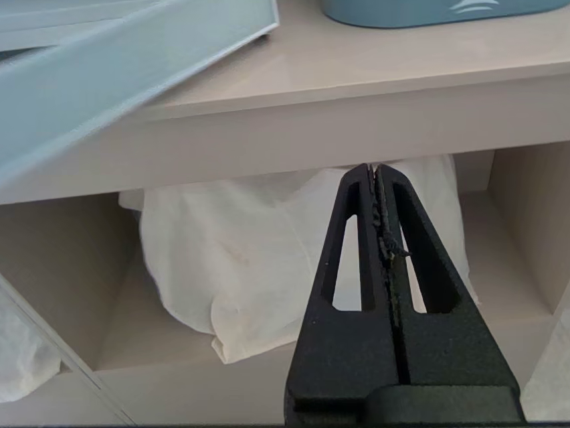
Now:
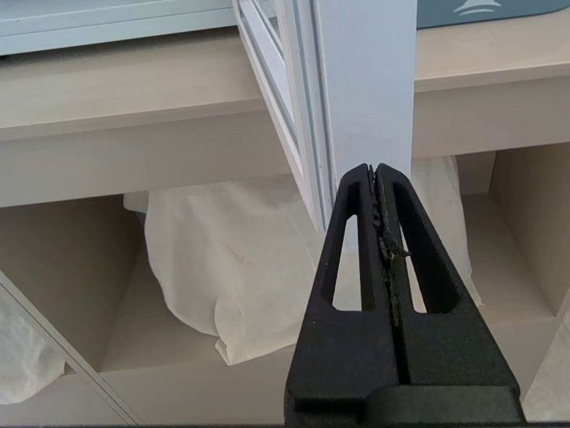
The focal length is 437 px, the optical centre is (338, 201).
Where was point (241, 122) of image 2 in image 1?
[237, 120]
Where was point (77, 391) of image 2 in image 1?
[73, 390]
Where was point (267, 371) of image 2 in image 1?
[267, 371]
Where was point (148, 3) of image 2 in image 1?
[143, 0]
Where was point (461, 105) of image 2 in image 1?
[458, 103]
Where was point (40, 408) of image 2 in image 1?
[37, 407]
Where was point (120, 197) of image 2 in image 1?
[116, 195]
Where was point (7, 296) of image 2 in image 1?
[2, 294]
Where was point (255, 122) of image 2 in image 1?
[251, 120]
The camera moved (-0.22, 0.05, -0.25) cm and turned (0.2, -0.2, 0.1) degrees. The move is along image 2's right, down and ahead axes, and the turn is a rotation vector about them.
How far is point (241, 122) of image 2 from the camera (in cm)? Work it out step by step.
In image 1: (237, 120)
Lens distortion: small
Corrected for the turn = (237, 120) rotated by (-0.2, 0.2, -0.1) degrees = (239, 122)
Disparity in x = 239 - 241 = -2 px, too small to triangulate
Depth by eye ≈ 43.8 cm
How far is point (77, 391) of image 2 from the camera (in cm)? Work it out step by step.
In image 1: (73, 390)
Lens distortion: small
Corrected for the turn = (73, 390) rotated by (-0.2, 0.2, -0.1) degrees = (75, 392)
Disparity in x = 75 - 77 = -2 px, too small to triangulate
Depth by eye ≈ 77.9 cm
